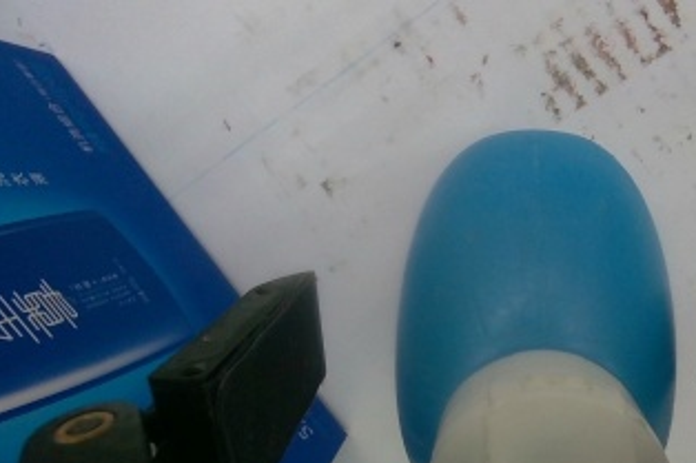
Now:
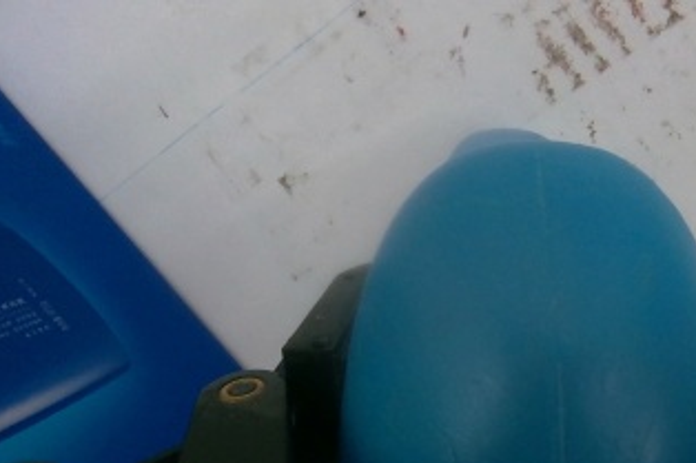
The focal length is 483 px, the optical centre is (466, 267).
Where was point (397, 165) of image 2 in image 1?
[424, 172]
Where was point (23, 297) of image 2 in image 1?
[117, 273]
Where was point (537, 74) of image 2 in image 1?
[545, 95]
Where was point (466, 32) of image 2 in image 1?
[485, 60]
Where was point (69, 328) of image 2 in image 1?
[149, 302]
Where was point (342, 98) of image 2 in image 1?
[378, 115]
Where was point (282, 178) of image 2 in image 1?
[324, 182]
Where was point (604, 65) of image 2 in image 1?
[602, 88]
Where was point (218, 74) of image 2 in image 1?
[274, 93]
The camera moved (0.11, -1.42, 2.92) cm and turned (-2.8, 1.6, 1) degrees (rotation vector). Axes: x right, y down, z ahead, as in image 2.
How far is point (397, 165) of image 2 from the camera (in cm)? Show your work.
Match in image 1: (424, 172)
Lens distortion: small
Without the rotation = (424, 172) rotated by (2.8, -1.6, -1) degrees = (408, 148)
Shift in y = 148 - 165 = -17 px
Pixels from centre = 148 - 267 = -119 px
Depth = (focal length * move down - pixels from centre * move ahead) / shift = (483 * (-1.42) - (-119) * 2.92) / (-17) = (-685.86 - (-347.48)) / (-17) = -338.38 / (-17) = 19.9 cm
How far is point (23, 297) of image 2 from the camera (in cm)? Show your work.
Match in image 1: (117, 273)
Lens distortion: small
Without the rotation = (117, 273) rotated by (2.8, -1.6, -1) degrees = (96, 256)
Shift in x = 96 - 23 = 73 px
Pixels from centre = 96 - 466 = -370 px
Depth = (focal length * move right - pixels from centre * move ahead) / shift = (483 * 0.11 - (-370) * 2.92) / 73 = (53.13 - (-1080.4)) / 73 = 1133.53 / 73 = 15.5 cm
